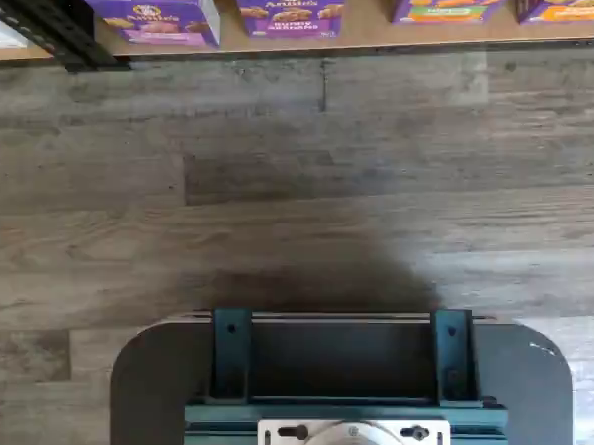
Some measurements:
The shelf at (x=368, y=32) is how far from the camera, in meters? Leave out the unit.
0.922
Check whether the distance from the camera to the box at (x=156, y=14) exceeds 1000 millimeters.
no
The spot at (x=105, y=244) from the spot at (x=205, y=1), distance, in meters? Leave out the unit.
0.436
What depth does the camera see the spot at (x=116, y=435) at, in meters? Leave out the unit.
0.660
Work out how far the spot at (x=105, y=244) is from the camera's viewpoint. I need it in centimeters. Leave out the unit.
99.6
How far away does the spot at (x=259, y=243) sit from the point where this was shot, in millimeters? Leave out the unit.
987
